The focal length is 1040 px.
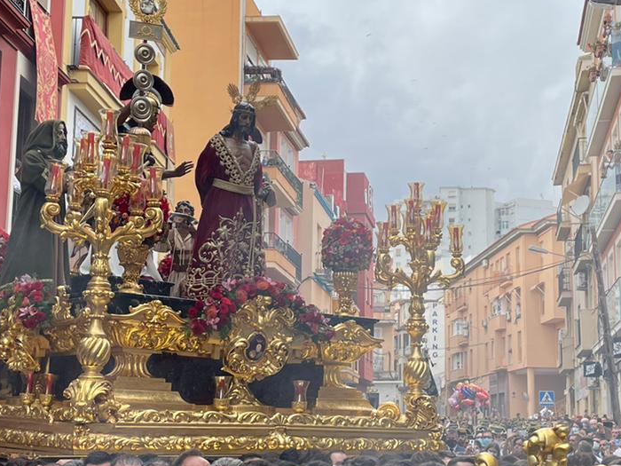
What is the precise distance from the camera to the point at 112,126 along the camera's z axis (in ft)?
30.6

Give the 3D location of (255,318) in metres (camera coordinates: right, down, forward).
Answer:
(-0.50, 0.78, 9.49)

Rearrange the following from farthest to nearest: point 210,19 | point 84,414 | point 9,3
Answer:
point 210,19
point 9,3
point 84,414

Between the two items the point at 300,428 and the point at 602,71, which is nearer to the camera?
the point at 300,428

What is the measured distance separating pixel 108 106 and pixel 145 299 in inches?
419

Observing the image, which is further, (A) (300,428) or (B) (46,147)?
(B) (46,147)

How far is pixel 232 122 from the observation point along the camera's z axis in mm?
10773

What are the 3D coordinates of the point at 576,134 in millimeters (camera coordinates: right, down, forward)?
(11390, -4211, 44204)

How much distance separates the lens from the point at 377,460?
24.4 ft

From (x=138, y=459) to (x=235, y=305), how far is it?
3.14 m

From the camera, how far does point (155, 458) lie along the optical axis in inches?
278

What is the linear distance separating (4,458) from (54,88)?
30.1ft

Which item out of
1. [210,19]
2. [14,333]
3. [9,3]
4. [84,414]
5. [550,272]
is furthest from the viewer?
[550,272]

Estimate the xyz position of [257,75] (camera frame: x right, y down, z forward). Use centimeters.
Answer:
(-142, -428, 2886)

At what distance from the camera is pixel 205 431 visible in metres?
8.60

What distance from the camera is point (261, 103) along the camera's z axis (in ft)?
45.0

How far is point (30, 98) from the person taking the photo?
57.3 ft

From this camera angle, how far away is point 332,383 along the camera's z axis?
1067 centimetres

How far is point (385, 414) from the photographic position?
10.2m

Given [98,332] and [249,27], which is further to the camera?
[249,27]

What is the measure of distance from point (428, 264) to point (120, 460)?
593 centimetres

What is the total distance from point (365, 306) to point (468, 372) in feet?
154

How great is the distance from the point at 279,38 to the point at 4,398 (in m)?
23.6
